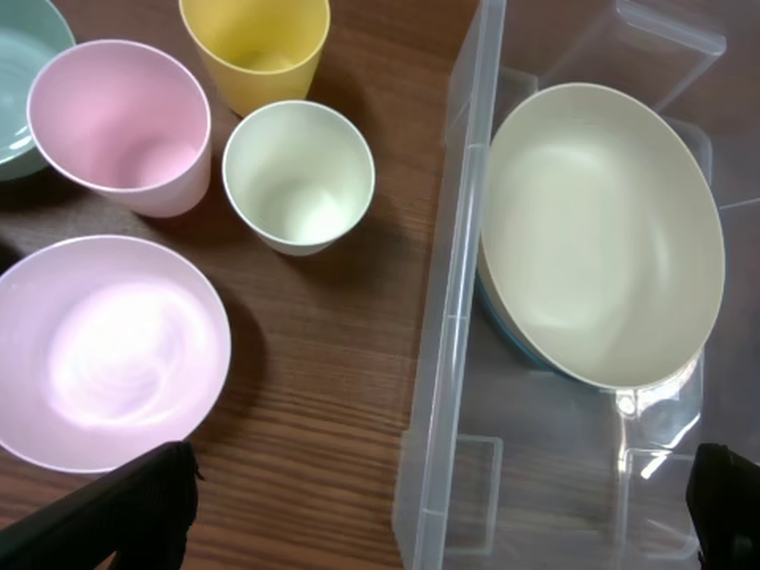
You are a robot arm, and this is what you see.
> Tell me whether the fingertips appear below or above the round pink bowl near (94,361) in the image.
Below
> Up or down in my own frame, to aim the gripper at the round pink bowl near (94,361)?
down
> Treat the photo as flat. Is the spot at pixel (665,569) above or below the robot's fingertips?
Below
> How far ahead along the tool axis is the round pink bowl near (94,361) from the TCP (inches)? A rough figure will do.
7
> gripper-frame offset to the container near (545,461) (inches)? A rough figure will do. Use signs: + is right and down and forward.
(3, 8, 8)
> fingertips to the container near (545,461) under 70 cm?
Yes
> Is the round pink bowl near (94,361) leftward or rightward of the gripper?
left
